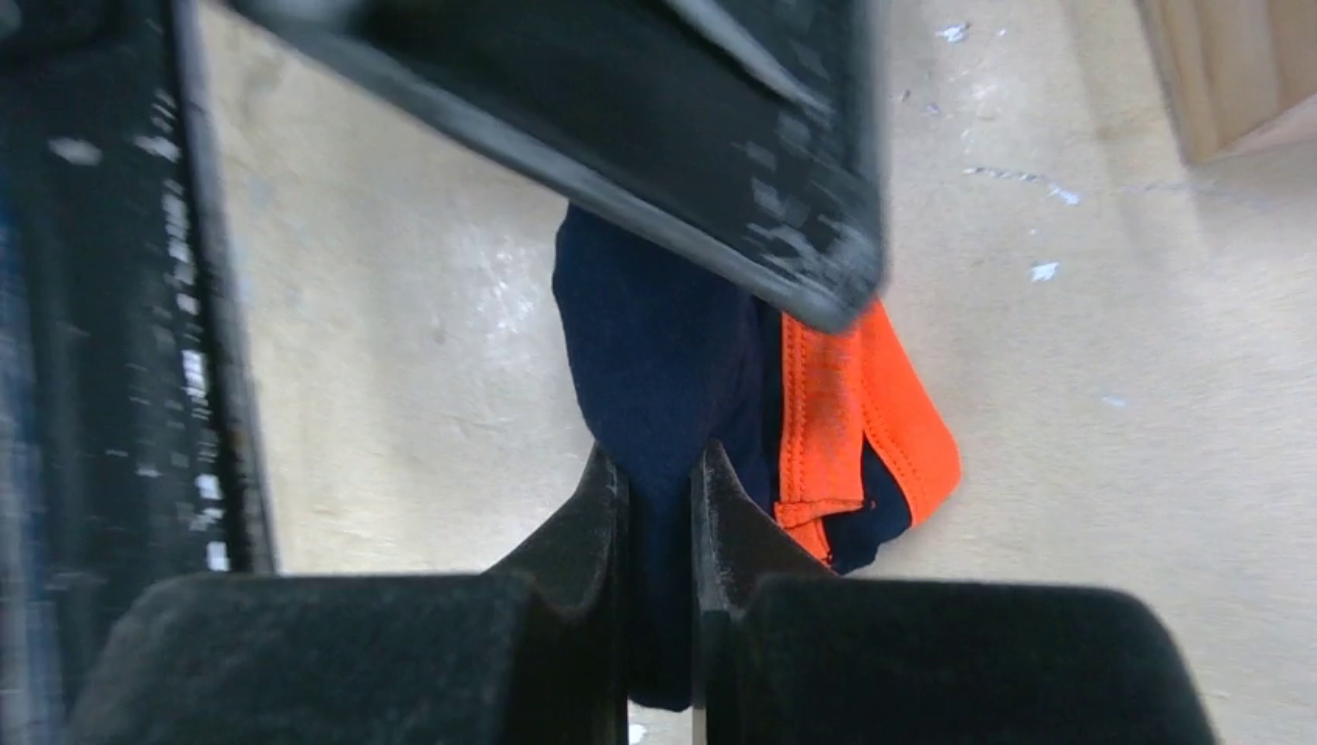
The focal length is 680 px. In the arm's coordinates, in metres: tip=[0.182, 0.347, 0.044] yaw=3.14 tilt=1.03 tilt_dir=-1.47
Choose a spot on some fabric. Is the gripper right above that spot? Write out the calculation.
Fabric: at (679, 345)
Going straight down, the gripper lands at: (688, 456)
Gap right in the picture ≈ 0.007 m
Gap up in the picture ≈ 0.020 m
Picture right, in the arm's axes = (cos(yaw), sin(yaw)) = (cos(3.14), sin(3.14)) = (-1.000, 0.002)
Picture up, in the arm's axes = (-sin(yaw), cos(yaw)) = (-0.002, -1.000)
Move = gap right × picture right + gap up × picture up = 0.007 × (-1.000, 0.002) + 0.020 × (-0.002, -1.000) = (-0.007, -0.020) m
Target = tip + move = (0.182, 0.347) + (-0.007, -0.020) = (0.175, 0.327) m
Distance to move = √((-0.007)² + (-0.020)²) = 0.021 m
Lined up (within 0.02 m)? 0.021 ≥ 0.02, so no
